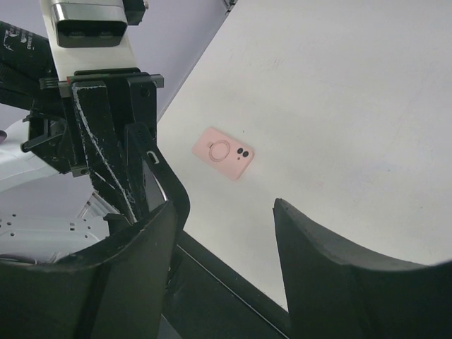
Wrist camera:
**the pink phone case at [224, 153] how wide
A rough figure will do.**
Close to 8 cm.

